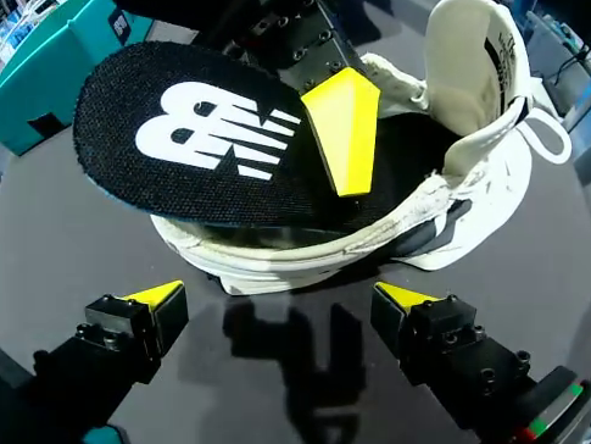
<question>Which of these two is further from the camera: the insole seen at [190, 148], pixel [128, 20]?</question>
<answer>pixel [128, 20]</answer>
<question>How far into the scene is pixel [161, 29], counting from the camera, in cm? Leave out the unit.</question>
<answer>31.8</answer>
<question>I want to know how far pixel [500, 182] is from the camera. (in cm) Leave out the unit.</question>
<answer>13.3</answer>
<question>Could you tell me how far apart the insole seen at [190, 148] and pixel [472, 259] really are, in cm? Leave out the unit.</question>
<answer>22.1</answer>
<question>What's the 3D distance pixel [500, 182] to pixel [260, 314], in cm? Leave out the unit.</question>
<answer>19.4</answer>
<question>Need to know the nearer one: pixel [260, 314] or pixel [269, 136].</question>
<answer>pixel [269, 136]</answer>
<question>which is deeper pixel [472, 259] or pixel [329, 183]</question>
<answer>pixel [472, 259]</answer>
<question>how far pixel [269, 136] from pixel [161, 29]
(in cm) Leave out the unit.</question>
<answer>46.0</answer>
